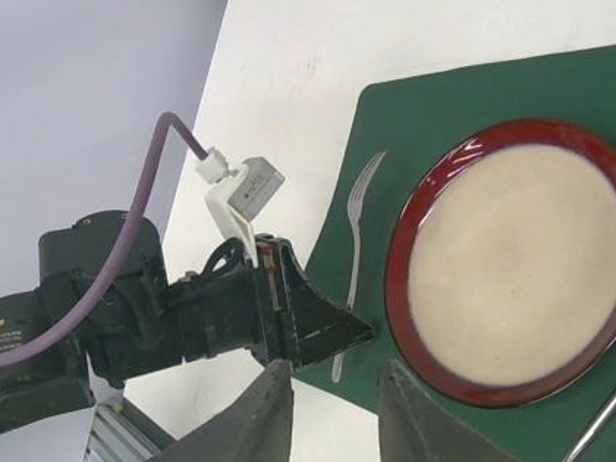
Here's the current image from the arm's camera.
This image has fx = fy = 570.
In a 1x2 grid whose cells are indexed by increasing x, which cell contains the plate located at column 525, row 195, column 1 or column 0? column 1
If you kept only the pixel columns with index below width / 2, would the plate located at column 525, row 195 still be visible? no
